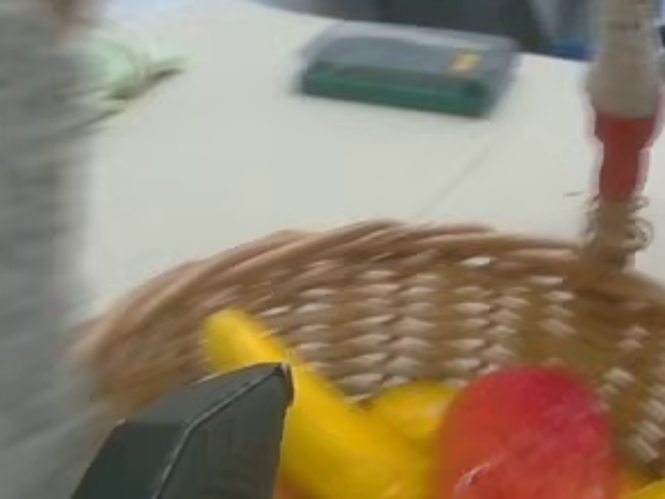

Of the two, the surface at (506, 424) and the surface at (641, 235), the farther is the surface at (641, 235).
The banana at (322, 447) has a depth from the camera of 230 mm.
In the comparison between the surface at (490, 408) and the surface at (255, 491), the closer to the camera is the surface at (255, 491).
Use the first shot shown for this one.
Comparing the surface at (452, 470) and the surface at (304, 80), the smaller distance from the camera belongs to the surface at (452, 470).
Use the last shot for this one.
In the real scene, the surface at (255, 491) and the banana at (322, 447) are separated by 142 mm, point to point.
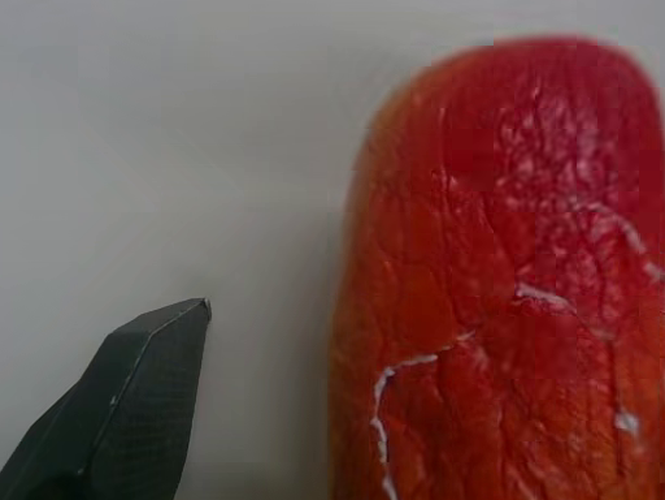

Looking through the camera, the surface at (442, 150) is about 67 mm away.
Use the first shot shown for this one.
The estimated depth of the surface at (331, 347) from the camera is 298 mm.
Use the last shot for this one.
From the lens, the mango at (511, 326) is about 59 mm away.
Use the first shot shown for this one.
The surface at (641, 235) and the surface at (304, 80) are 461 mm apart.
